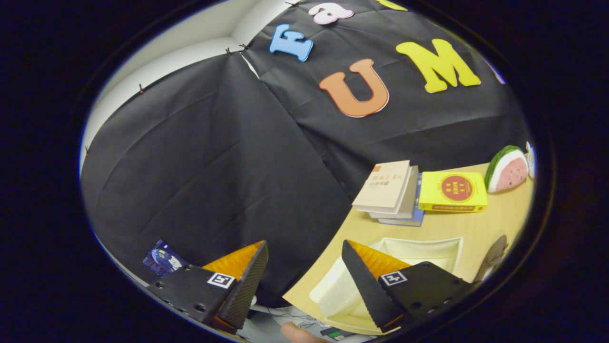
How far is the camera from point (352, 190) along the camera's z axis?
3.400ft

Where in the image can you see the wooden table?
(495, 221)

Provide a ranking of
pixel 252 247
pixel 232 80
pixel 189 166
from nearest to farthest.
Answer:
pixel 252 247, pixel 189 166, pixel 232 80

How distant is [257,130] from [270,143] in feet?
0.403

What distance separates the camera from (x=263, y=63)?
0.797 meters

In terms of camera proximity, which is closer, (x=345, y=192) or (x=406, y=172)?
(x=406, y=172)

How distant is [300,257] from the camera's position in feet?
2.870

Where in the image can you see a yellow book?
[455, 192]

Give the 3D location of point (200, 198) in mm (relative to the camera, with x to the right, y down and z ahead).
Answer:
(-582, 151, 662)

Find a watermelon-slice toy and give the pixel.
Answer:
(506, 168)

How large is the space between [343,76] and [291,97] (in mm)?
376

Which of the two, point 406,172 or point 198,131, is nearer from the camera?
point 406,172

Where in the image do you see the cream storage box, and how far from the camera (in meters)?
[418,250], 0.248 meters

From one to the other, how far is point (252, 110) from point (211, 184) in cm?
56.2

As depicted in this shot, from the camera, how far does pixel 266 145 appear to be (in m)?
0.868

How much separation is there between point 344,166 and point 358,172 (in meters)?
0.102

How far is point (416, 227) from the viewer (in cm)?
38.6

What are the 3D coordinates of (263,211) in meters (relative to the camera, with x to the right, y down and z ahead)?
(-0.259, 0.244, 0.822)

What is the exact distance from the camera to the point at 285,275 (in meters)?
0.799

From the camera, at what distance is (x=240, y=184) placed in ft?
2.598

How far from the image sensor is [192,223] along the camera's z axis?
0.613m
